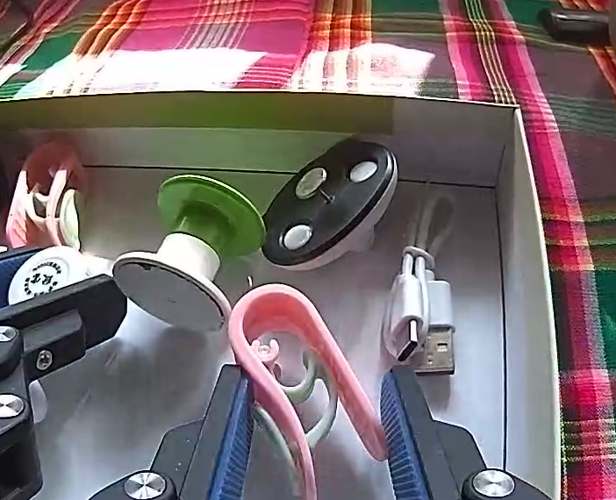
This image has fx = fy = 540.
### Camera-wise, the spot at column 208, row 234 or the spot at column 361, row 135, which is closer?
The spot at column 208, row 234

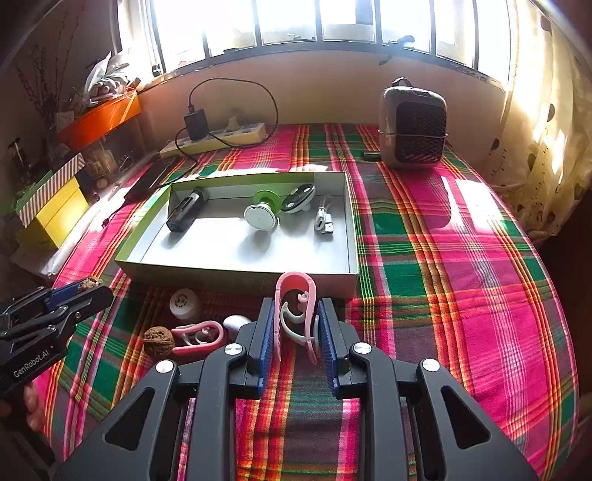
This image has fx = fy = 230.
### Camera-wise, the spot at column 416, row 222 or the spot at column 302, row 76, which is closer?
The spot at column 416, row 222

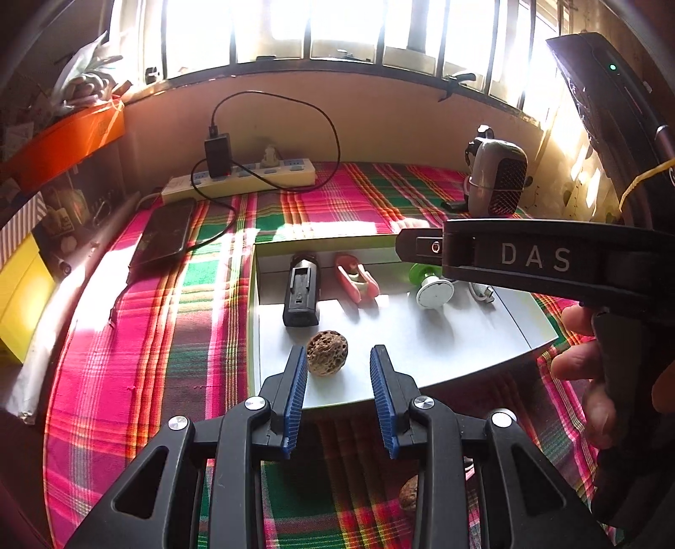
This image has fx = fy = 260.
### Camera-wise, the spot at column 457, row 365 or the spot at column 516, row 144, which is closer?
The spot at column 457, row 365

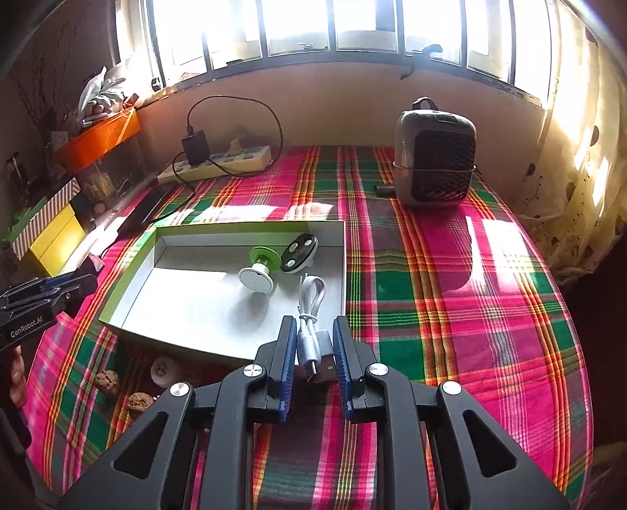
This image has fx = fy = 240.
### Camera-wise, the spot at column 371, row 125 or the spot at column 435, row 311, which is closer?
The spot at column 435, row 311

